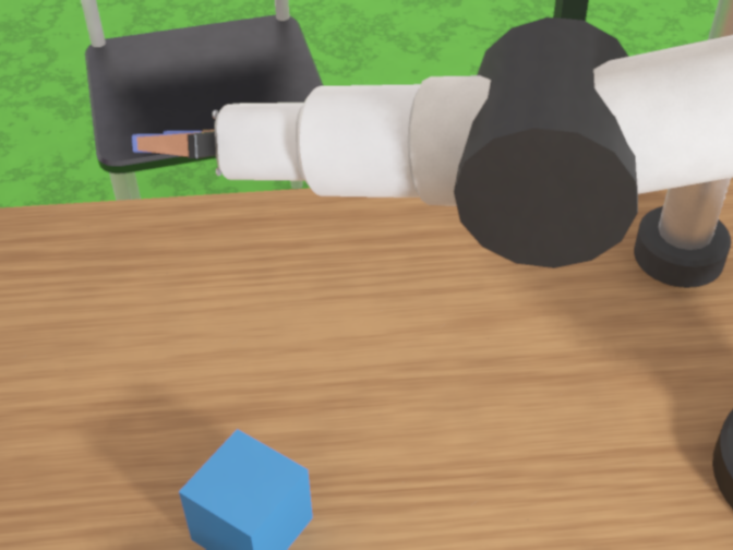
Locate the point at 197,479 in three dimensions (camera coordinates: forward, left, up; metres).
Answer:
(0.719, 0.117, -0.142)

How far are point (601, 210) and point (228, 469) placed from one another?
33.7 centimetres

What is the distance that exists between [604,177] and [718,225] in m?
0.465

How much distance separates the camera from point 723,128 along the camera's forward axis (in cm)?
51.4

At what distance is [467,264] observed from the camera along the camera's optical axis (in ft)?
3.132

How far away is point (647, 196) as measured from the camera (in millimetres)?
1018

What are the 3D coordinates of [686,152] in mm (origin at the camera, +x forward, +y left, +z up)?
(524, -164, 63)

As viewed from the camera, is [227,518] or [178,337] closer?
[227,518]

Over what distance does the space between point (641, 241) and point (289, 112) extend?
44.4 cm

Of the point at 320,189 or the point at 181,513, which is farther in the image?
the point at 181,513

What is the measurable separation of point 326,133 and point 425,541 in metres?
0.329

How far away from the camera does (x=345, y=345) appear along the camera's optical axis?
2.912 feet

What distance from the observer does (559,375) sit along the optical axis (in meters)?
0.860

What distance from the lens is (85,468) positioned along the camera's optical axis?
0.803m

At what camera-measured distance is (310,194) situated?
40.45 inches

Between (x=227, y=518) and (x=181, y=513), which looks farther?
(x=181, y=513)

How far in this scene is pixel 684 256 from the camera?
0.907 metres
